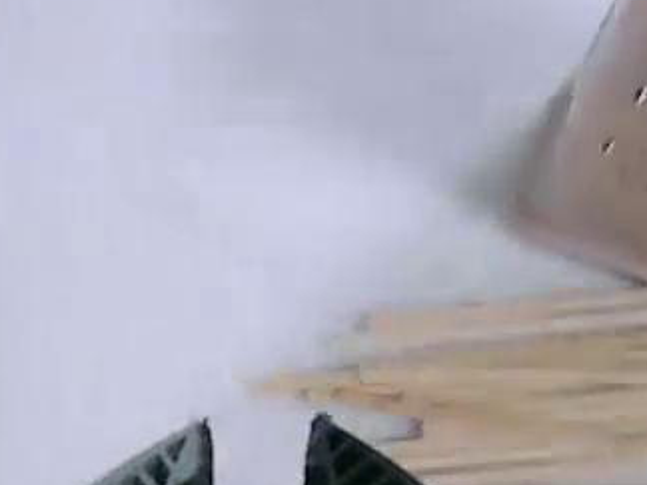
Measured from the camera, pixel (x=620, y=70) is 23.4 cm away.
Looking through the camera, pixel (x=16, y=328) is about 32.6 cm away.
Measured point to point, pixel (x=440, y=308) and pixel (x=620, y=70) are 11.4 cm apart.
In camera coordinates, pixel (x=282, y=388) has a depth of 31.7 cm.
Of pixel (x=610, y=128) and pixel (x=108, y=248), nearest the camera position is pixel (x=610, y=128).
